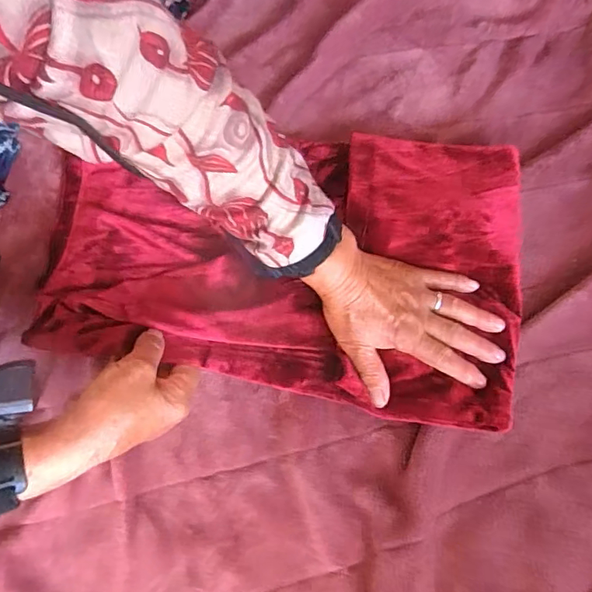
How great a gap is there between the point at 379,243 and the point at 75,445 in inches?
11.83

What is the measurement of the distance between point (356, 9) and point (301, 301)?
1.098ft

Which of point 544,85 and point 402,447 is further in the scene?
point 544,85

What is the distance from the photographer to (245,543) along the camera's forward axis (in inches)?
16.06

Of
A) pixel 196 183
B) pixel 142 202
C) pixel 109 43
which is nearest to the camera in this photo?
pixel 109 43

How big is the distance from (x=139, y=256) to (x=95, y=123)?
0.216 meters

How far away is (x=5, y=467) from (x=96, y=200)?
26.2cm

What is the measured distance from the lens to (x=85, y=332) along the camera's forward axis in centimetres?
41.4

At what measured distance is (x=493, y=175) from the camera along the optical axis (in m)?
0.468

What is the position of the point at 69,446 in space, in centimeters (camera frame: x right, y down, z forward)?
(-15.0, 9.9, 32.0)

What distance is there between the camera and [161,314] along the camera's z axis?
1.383 ft

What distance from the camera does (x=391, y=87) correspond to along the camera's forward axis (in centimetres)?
51.9

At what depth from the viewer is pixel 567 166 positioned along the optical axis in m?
0.499

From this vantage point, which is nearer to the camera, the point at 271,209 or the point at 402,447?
the point at 271,209

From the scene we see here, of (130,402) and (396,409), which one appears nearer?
(130,402)

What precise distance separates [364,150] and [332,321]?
0.574 ft

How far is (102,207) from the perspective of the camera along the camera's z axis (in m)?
0.463

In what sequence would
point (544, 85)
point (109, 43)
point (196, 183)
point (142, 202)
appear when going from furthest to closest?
point (544, 85), point (142, 202), point (196, 183), point (109, 43)

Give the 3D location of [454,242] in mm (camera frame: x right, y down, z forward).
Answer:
(146, -50, 448)

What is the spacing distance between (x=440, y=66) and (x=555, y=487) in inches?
17.21

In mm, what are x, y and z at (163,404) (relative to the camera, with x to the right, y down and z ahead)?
(-100, 82, 364)

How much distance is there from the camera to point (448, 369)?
1.408 ft

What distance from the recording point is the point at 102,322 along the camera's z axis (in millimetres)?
417
